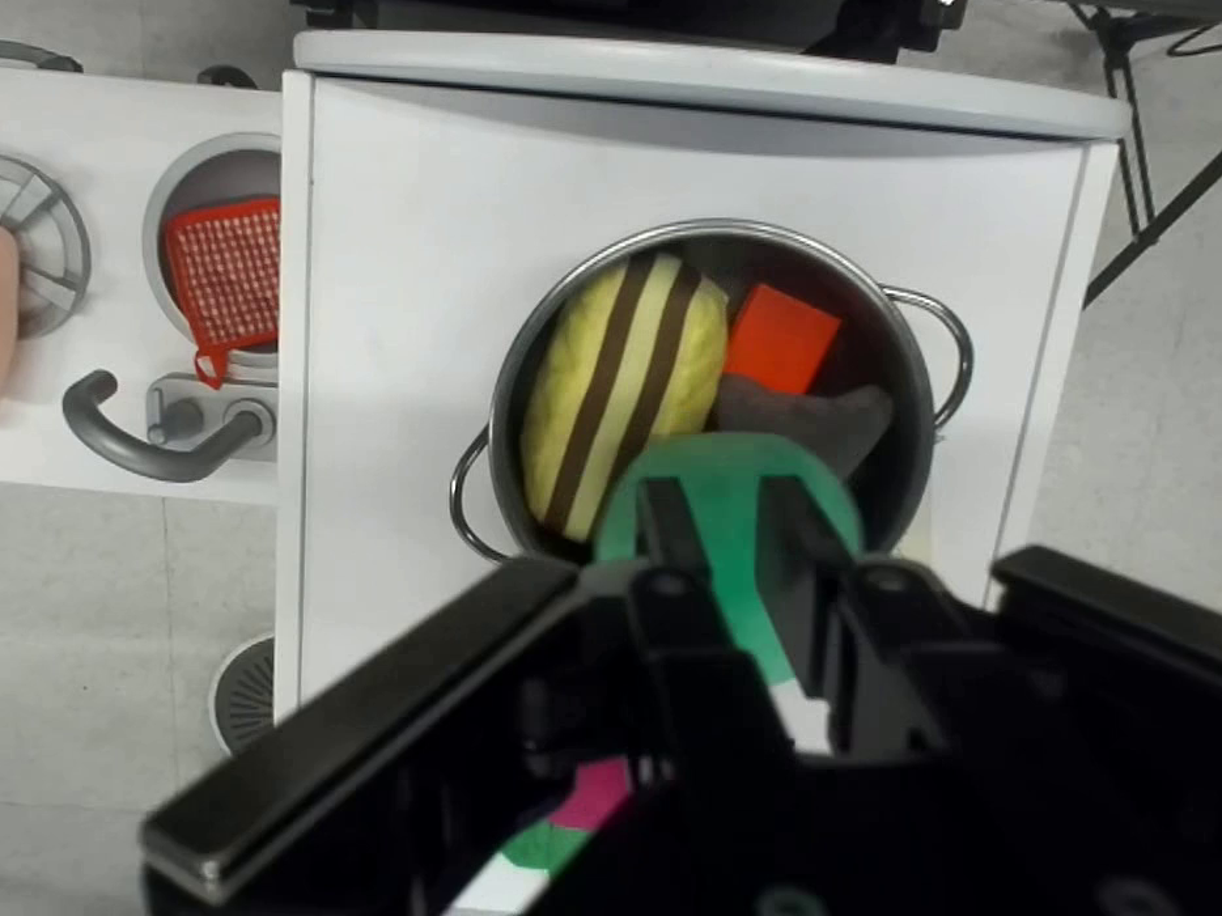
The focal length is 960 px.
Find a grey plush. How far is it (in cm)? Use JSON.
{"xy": [807, 418], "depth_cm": 27.0}
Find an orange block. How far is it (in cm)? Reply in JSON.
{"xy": [781, 342], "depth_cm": 29.1}
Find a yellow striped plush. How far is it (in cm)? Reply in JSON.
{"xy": [631, 391], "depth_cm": 26.8}
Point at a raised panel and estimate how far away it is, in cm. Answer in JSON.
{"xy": [709, 85], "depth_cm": 24.4}
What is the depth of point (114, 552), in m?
1.217
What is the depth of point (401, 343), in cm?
31.6
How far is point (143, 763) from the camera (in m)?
1.298
